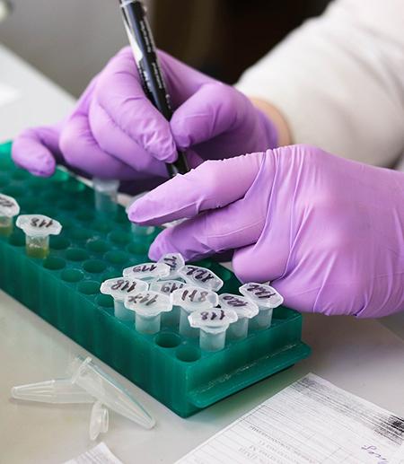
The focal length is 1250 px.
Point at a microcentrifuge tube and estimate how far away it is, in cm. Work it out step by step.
Pixel: (212, 327)
Edge pixels: (202, 349), (221, 308)
Size in the image = √((221 − 202)² + (349 − 308)²) = 45 px
Physical size ≈ 1.8 cm
Depth = focal length × physical size ÷ size in the image = 1250 × 1.8 ÷ 45 = 50.0 cm
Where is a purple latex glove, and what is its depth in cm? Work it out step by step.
Pixel: (142, 128)
Edge pixels: (14, 143), (260, 112)
Size in the image = √((260 − 14)² + (143 − 112)²) = 248 px
Physical size ≈ 12.5 cm
Depth = focal length × physical size ÷ size in the image = 1250 × 12.5 ÷ 248 = 63.0 cm
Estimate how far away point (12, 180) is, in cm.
63.3
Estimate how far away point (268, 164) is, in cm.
54.9
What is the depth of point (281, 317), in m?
0.539
